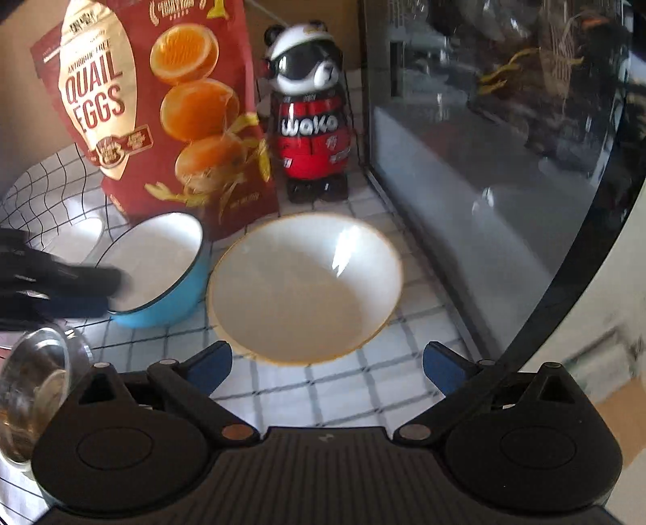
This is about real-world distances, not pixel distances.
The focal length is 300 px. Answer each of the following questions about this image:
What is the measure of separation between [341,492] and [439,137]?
0.807ft

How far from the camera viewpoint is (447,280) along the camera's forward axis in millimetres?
246

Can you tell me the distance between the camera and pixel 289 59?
0.857 feet

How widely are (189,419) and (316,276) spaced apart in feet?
0.69

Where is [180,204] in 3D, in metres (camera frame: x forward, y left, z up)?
(0.327, 0.172, 0.084)

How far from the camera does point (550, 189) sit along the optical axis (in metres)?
0.11

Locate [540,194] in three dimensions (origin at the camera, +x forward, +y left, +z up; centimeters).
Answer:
(12.1, -10.9, 4.1)

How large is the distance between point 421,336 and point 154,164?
33.1cm

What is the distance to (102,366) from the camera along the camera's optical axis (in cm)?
7.3

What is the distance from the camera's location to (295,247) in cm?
27.1

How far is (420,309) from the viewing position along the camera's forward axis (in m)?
0.27

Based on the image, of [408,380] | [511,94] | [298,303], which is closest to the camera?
[511,94]

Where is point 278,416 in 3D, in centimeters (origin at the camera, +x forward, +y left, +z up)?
(21.7, 3.6, -11.0)

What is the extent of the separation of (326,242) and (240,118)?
17.2cm

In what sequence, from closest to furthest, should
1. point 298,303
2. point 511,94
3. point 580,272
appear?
point 580,272
point 511,94
point 298,303

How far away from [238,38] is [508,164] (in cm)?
27.6

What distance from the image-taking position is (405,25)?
0.667ft

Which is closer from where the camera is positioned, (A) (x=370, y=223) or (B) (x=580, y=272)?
(B) (x=580, y=272)

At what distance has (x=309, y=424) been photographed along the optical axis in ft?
0.69

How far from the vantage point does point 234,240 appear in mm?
373

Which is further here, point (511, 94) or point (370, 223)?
point (370, 223)

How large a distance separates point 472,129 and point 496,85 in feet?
0.13
